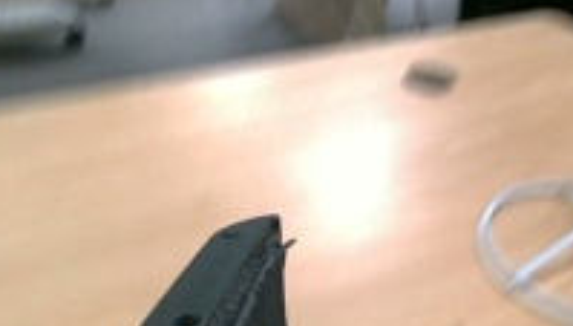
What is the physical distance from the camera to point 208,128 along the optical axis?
1.621ft

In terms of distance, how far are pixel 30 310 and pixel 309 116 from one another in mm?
255

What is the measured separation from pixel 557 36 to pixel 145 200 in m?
0.499

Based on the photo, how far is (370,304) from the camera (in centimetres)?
34.3

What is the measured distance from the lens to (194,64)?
1.843 metres

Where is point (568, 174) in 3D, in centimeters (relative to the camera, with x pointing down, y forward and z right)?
(0.8, 45.3, 21.5)

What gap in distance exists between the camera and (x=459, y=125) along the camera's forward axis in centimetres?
50.8

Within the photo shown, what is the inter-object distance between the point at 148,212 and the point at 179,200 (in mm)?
21

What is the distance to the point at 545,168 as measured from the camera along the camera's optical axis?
457 millimetres

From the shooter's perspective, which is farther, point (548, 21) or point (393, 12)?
point (393, 12)

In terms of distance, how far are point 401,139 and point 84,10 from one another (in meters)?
1.825

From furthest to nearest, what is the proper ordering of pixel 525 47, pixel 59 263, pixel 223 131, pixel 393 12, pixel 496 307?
pixel 393 12
pixel 525 47
pixel 223 131
pixel 59 263
pixel 496 307

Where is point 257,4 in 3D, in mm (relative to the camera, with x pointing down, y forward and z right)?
(-536, 2243, -86)

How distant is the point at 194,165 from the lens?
1.485 ft

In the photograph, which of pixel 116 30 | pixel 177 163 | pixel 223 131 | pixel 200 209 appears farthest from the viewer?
pixel 116 30

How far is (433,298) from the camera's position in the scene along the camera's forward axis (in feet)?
1.132

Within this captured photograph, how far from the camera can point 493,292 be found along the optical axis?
34.9 centimetres

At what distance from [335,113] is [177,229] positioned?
0.180m

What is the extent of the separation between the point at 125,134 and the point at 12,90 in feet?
4.363

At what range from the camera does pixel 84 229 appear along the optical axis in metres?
0.395

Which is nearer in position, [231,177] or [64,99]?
[231,177]

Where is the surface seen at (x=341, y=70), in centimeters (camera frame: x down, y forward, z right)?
(-8.4, 58.4, 5.2)

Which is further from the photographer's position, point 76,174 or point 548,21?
point 548,21
